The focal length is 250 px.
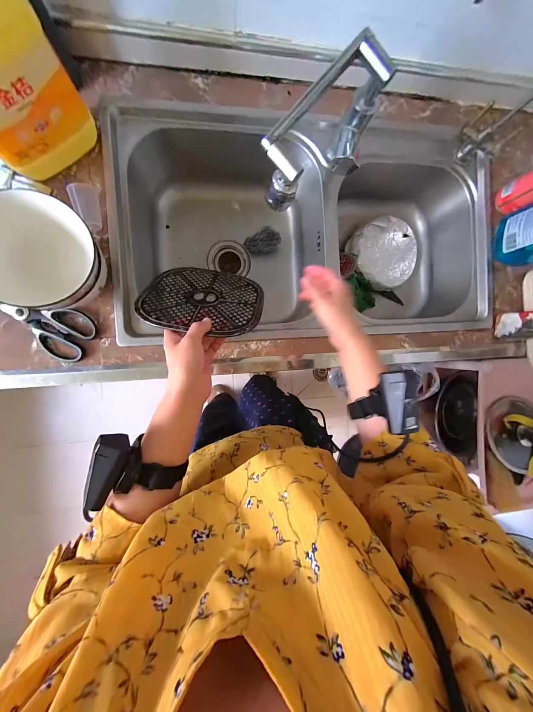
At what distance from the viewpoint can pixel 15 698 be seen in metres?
0.157

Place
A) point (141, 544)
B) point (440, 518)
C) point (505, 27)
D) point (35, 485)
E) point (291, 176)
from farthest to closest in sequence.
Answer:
point (35, 485), point (505, 27), point (291, 176), point (141, 544), point (440, 518)

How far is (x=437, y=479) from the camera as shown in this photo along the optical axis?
10.39 inches

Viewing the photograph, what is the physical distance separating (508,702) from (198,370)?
300 millimetres

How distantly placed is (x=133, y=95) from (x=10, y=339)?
47.7cm

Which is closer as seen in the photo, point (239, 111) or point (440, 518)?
point (440, 518)

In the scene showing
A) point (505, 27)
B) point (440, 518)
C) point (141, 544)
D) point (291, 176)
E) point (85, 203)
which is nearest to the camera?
point (440, 518)

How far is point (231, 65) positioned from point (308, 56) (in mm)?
141

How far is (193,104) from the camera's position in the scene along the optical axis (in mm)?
464

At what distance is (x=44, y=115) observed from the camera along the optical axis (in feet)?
1.124

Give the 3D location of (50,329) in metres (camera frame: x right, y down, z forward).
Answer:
(-0.360, -0.044, 0.419)

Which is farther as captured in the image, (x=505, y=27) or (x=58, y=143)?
(x=505, y=27)

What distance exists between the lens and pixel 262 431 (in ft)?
1.399

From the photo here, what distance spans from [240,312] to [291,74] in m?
0.484

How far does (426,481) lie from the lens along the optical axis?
0.266 m

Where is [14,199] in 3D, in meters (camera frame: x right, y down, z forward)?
(-0.319, -0.198, 0.318)

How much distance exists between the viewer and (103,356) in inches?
17.35

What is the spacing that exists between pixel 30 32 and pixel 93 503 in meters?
0.519

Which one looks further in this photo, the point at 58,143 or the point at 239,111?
the point at 239,111

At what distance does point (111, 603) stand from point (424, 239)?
34.73 inches

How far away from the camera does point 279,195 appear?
0.404 metres

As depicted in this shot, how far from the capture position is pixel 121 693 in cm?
13.9

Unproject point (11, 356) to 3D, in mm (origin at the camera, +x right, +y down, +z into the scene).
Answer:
(-452, 1, 444)
